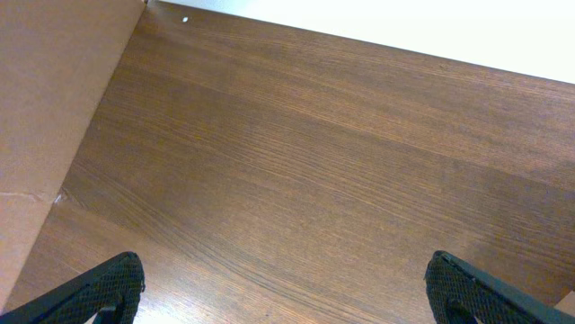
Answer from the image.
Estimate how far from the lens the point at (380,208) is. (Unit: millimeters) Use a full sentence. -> Measured from the camera, the point at (380,208) is 419 millimetres away.
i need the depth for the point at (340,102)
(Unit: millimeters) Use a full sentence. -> The camera's distance to the point at (340,102) comes out to 464 millimetres.
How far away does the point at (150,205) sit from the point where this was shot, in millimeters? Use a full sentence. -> Looking through the camera, the point at (150,205) is about 494 millimetres away.
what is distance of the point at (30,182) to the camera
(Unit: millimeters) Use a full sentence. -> Seen from the camera, the point at (30,182) lies at a depth of 490 millimetres.
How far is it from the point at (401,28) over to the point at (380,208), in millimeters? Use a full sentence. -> The distance separating the point at (401,28) and the point at (380,208) is roughly 281 millimetres.
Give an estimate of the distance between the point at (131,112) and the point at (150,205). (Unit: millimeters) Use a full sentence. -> In the real scene, the point at (131,112) and the point at (150,205) are separated by 182 millimetres, point to point.
